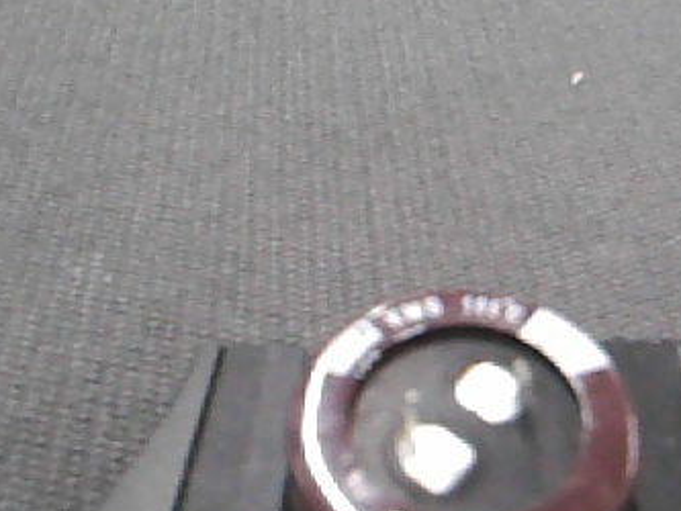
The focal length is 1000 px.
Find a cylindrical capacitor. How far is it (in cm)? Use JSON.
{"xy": [465, 422], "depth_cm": 8.5}
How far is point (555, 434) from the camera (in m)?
0.08
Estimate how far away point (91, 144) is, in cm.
17.7
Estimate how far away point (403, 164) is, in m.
0.18
